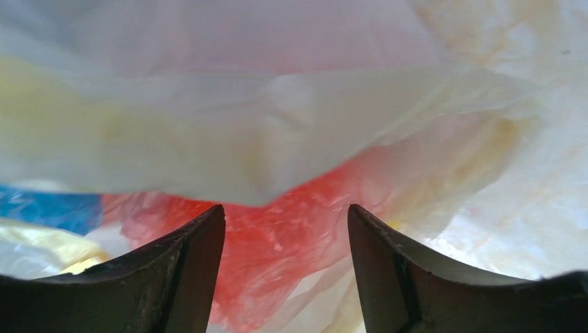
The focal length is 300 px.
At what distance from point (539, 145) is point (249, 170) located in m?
0.13

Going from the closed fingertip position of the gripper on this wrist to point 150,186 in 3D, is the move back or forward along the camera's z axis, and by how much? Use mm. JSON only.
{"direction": "forward", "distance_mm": 26}

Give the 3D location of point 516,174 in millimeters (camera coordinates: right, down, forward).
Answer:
(100, 3, 134)

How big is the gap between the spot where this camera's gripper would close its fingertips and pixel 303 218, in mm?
17

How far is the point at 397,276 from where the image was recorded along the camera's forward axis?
0.269ft

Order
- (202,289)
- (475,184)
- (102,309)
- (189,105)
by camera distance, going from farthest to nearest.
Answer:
(189,105), (475,184), (202,289), (102,309)

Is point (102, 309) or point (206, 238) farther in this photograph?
point (206, 238)

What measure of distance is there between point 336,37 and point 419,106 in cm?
5.4

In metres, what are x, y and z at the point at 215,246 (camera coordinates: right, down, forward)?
(-0.034, 0.034, 0.129)

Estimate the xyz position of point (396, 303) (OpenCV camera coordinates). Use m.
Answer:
(0.028, 0.037, 0.083)

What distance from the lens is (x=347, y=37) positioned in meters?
0.15

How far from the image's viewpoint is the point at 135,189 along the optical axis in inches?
6.93

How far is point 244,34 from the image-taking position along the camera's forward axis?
16.3cm

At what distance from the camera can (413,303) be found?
71mm

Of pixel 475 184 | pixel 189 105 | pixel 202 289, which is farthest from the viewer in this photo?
pixel 189 105

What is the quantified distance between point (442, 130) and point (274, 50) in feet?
0.31

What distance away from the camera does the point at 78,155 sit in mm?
182

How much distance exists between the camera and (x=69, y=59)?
7.53 inches

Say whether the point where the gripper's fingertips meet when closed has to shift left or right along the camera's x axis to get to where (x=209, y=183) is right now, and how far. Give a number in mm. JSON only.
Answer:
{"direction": "left", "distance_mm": 44}

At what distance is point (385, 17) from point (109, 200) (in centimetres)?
18.2

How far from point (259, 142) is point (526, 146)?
0.407 ft

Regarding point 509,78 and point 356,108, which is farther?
point 356,108

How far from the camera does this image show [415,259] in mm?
81

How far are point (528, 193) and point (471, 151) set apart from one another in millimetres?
30

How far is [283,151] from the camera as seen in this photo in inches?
6.30

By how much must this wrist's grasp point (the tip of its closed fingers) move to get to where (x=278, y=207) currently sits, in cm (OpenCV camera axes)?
(-0.5, 0.1, 1.4)

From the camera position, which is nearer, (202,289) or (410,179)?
(202,289)
